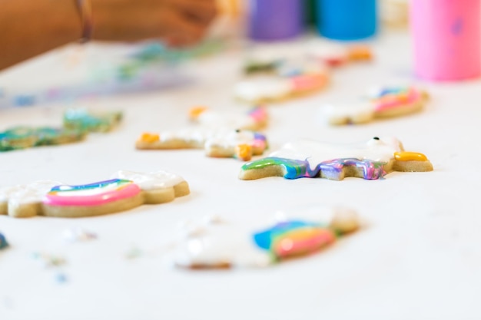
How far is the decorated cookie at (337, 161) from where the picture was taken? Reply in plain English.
Its depth is about 55.0 cm.

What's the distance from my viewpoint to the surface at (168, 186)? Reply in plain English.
Roughly 53.5 cm from the viewpoint.

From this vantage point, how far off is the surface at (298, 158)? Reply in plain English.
56.1 cm.

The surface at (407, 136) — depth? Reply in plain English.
Somewhere near 61.2 cm.

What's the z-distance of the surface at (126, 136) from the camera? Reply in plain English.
Approximately 64.6 cm.

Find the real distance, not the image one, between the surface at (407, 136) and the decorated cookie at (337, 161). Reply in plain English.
Straight line: 7.7 cm.

